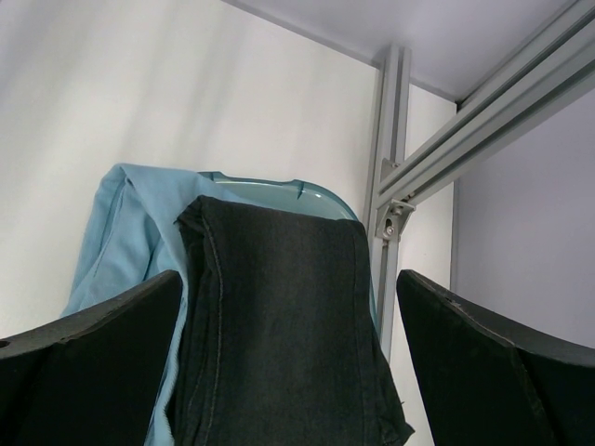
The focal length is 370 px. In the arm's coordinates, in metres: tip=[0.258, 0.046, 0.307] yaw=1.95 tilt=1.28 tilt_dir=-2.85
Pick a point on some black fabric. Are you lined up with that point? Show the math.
Black fabric: at (284, 366)
Spot straight below the gripper: (236, 319)
Gap right in the image ≈ 0.051 m
Gap up in the image ≈ -0.031 m
Image right, in the arm's axes = (cos(yaw), sin(yaw)) = (cos(1.95), sin(1.95)) = (-0.370, 0.929)
Image up, in the arm's axes = (-sin(yaw), cos(yaw)) = (-0.929, -0.370)
Move = gap right × image right + gap up × image up = 0.051 × (-0.370, 0.929) + (-0.031) × (-0.929, -0.370) = (0.010, 0.059) m
New position = tip + move = (0.258, 0.046) + (0.010, 0.059) = (0.268, 0.105) m
Distance to move = √(0.010² + 0.059²) = 0.060 m
Lined up (within 0.02 m)? 0.060 ≥ 0.02, so no
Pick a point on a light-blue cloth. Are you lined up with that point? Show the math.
Light-blue cloth: at (133, 239)
Spot straight below the gripper: (236, 319)
Gap right in the image ≈ -0.085 m
Gap up in the image ≈ 0.068 m
Image right, in the arm's axes = (cos(yaw), sin(yaw)) = (cos(1.95), sin(1.95)) = (-0.370, 0.929)
Image up, in the arm's axes = (-sin(yaw), cos(yaw)) = (-0.929, -0.370)
Move = gap right × image right + gap up × image up = -0.085 × (-0.370, 0.929) + 0.068 × (-0.929, -0.370) = (-0.032, -0.104) m
New position = tip + move = (0.258, 0.046) + (-0.032, -0.104) = (0.226, -0.058) m
Distance to move = √((-0.032)² + (-0.104)²) = 0.109 m
Lined up (within 0.02 m)? 0.109 ≥ 0.02, so no
